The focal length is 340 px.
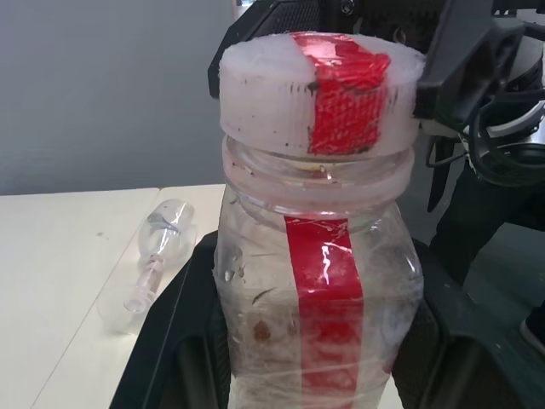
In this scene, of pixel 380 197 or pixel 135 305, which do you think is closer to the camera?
pixel 380 197

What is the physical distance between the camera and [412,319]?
0.211 ft

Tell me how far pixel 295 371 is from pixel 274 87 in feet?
0.18

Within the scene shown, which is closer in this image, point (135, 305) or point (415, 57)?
point (415, 57)

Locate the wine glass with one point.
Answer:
(153, 261)

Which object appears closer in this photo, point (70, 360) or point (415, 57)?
point (415, 57)

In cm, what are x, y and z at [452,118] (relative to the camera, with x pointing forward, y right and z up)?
(6.1, 3.3, 1.6)

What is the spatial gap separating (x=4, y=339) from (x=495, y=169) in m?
0.48

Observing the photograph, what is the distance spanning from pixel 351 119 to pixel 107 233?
51.0 cm

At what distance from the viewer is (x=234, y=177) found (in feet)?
0.21

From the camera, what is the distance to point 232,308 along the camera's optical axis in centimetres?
6.2

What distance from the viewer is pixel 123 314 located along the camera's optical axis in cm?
34.4

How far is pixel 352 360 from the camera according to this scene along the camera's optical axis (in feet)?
0.21

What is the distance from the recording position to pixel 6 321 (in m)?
0.35

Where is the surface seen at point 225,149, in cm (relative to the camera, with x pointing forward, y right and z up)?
(6.5, -0.9, 1.1)

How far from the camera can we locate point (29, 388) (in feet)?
0.94

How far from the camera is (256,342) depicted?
0.06 metres
